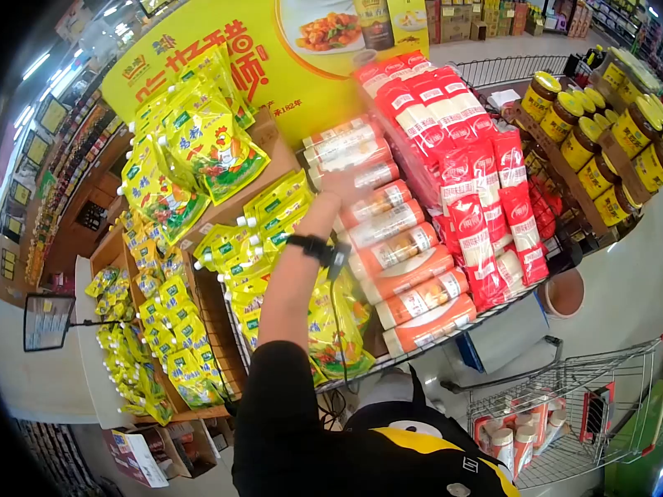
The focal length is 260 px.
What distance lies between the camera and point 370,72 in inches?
24.12

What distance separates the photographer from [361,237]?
677 millimetres

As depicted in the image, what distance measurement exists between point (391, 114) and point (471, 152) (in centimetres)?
22.5

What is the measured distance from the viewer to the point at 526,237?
1.677 feet

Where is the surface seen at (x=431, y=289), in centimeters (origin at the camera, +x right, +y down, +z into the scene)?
(24.6, 10.2, 59.1)

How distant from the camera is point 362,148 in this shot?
2.263 ft

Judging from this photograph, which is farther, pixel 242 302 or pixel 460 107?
pixel 242 302

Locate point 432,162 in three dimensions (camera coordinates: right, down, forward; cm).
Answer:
(22.0, -19.2, 51.1)

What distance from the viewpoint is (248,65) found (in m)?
0.555

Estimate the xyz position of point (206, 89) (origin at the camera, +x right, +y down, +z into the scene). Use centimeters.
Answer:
(-28.3, -34.1, 42.7)

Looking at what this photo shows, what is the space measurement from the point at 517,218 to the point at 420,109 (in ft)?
1.191

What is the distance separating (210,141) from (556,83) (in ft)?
2.891

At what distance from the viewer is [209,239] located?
63.4cm

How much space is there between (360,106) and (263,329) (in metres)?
0.753

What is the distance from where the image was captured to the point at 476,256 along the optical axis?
52.5cm

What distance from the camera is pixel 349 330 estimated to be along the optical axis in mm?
591

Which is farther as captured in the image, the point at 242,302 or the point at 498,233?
the point at 242,302

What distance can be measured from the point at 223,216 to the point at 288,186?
182 mm

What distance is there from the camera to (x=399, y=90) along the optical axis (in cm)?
53.9

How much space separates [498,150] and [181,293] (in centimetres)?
100.5
